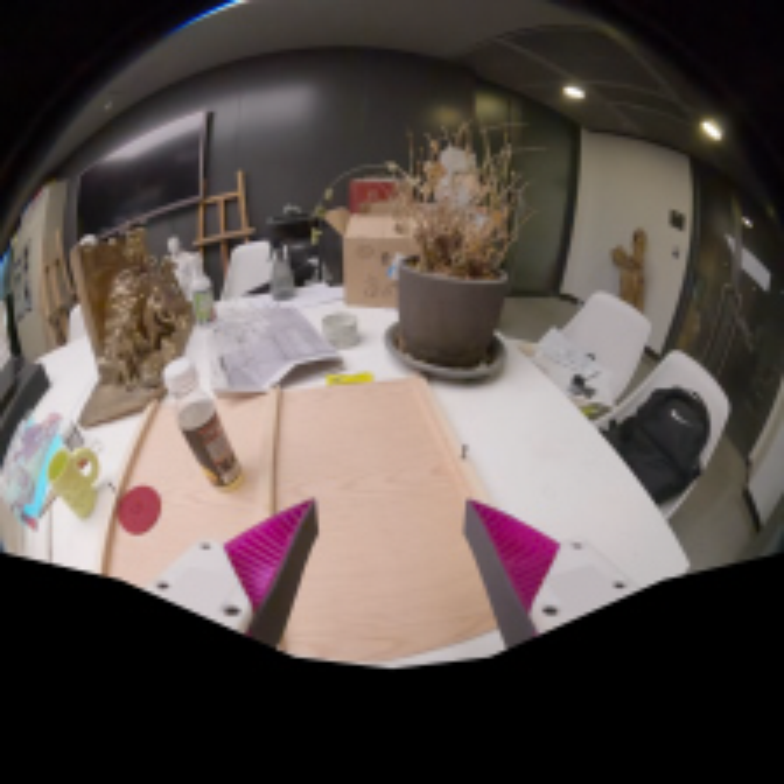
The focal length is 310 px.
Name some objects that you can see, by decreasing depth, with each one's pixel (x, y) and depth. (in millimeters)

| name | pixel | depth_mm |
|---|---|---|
| brown carved sculpture | [631, 264] | 2276 |
| white chair | [250, 267] | 1550 |
| white chair | [603, 327] | 1140 |
| cardboard box | [358, 250] | 796 |
| paper sheet | [250, 348] | 659 |
| wooden board | [390, 572] | 296 |
| brown bottle | [197, 418] | 288 |

